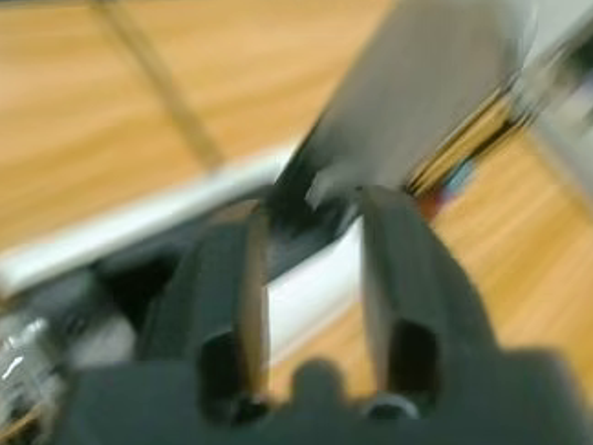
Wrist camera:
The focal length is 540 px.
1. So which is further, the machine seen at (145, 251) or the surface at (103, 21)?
the surface at (103, 21)
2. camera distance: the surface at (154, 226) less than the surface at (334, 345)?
yes
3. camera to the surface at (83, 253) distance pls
approx. 21.7 centimetres
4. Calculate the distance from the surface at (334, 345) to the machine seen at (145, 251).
approx. 31.4 centimetres
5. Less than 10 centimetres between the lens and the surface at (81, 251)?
no
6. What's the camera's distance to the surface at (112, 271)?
approx. 21.6 centimetres
